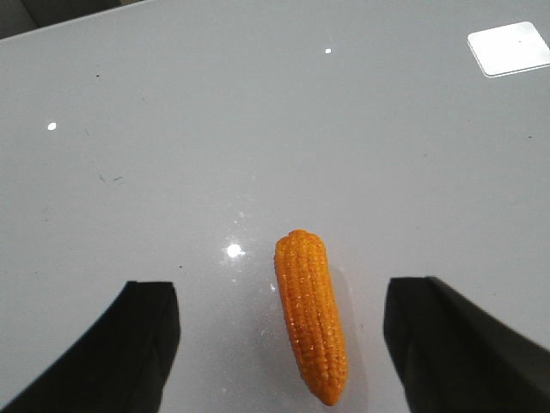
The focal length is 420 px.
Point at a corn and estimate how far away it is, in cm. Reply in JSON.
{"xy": [311, 314], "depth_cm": 32.1}
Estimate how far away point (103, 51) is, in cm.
67.8
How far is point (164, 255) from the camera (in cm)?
43.3
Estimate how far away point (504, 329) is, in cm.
8.5
